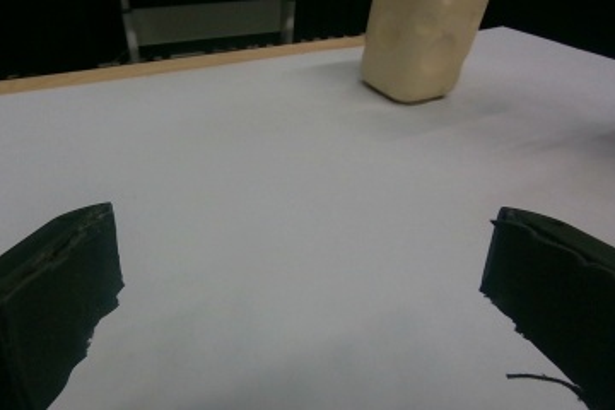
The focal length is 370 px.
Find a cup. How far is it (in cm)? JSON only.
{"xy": [417, 46], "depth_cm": 33.5}
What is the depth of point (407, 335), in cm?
17.9
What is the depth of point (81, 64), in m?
1.58
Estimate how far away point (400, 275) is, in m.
0.21
